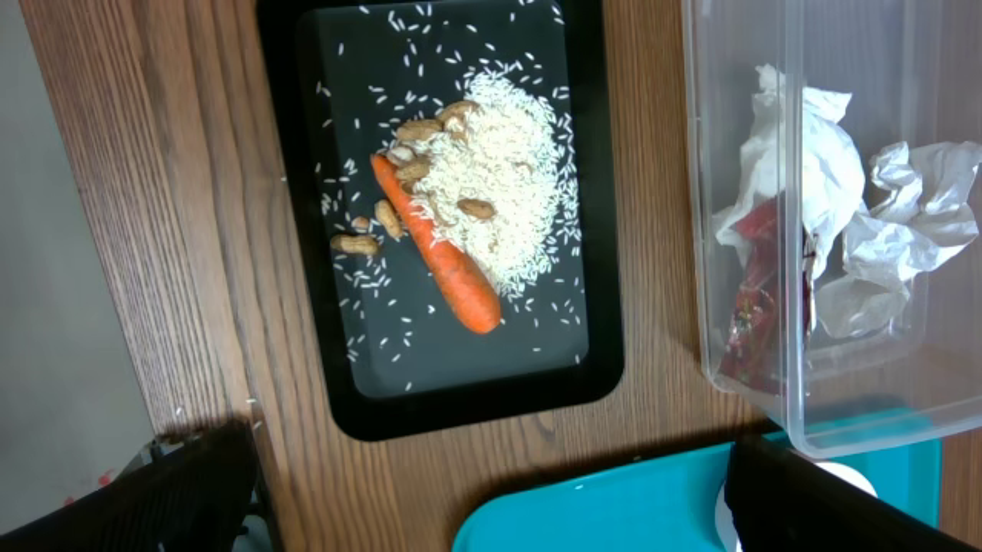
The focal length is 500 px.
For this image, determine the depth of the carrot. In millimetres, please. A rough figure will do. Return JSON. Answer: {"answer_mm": 311}
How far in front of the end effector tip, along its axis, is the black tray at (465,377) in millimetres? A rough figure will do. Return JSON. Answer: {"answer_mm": 208}
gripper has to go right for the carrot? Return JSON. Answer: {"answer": false}
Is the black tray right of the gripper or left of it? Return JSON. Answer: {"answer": "left"}
